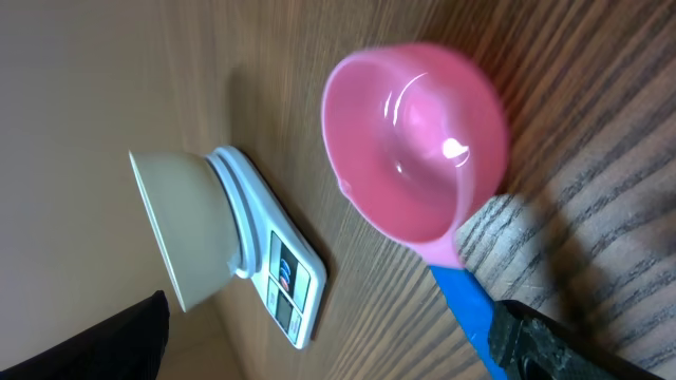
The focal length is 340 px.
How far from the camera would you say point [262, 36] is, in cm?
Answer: About 25.0 cm.
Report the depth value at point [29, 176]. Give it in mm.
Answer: 548 mm, roughly.
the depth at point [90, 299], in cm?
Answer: Estimated at 80.0 cm.
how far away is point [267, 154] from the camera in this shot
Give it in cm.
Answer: It's 31.0 cm away.
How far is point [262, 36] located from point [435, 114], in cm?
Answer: I get 17.8 cm.
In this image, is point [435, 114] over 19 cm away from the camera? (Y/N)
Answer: N
